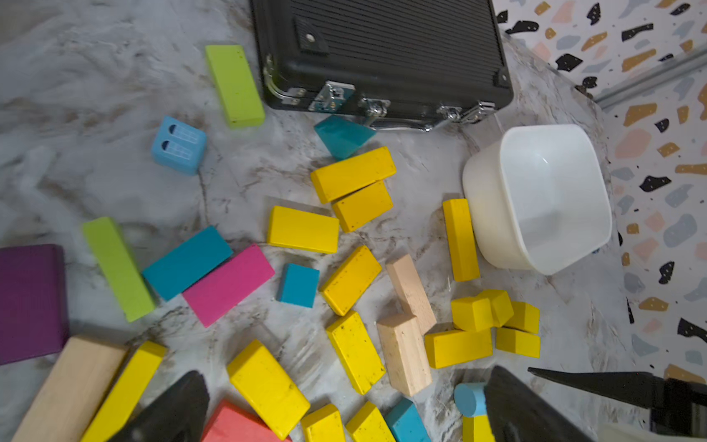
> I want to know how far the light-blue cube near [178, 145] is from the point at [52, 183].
Close to 7.7 centimeters.
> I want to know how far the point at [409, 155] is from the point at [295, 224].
Close to 16.8 centimeters.
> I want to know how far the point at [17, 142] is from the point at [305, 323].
Close to 22.3 centimeters.
